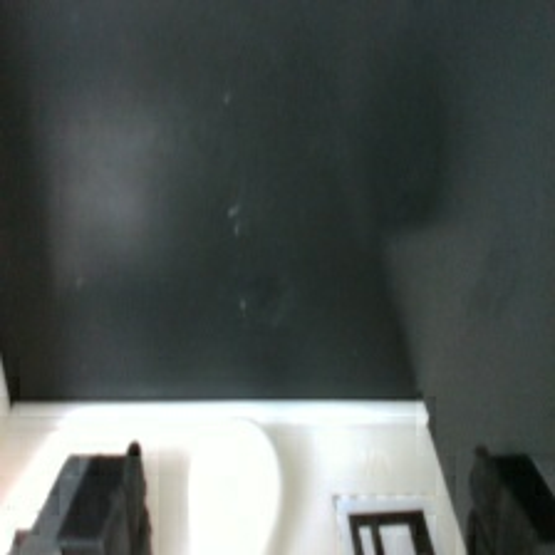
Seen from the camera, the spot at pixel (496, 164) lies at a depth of 94 millimetres.
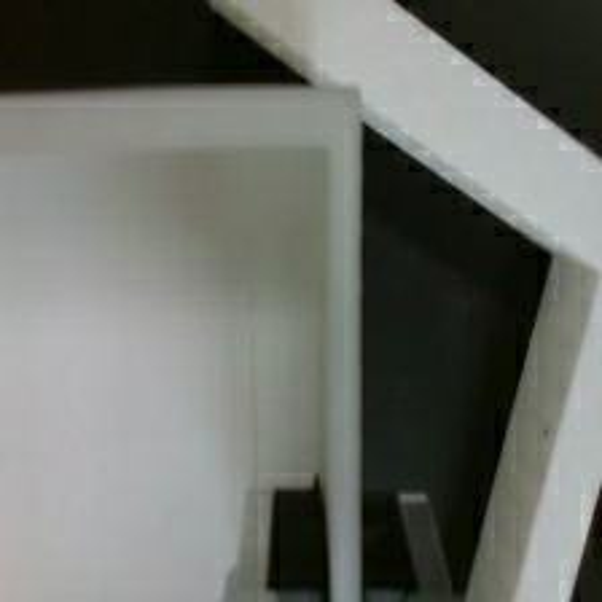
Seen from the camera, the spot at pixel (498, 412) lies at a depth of 184 millimetres.
